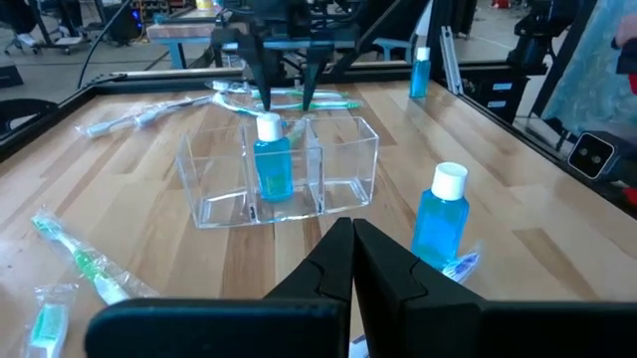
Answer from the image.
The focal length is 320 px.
How far does the small blue bottle at column 273, row 158 sit from the gripper fingertips (inches)?
Answer: That's about 9.3 inches.
